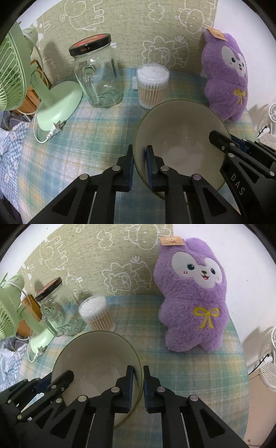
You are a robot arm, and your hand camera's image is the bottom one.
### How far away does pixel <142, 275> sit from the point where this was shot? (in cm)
Around 21.6 cm.

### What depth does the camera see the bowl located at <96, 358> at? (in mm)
It's roughly 155 mm from the lens.

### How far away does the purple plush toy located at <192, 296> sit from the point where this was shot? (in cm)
Somewhere near 11.9 cm.

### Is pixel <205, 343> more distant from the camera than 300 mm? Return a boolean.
False

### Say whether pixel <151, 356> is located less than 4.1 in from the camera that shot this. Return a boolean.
False

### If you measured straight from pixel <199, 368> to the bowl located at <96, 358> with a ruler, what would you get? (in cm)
It comes to 17.0 cm.

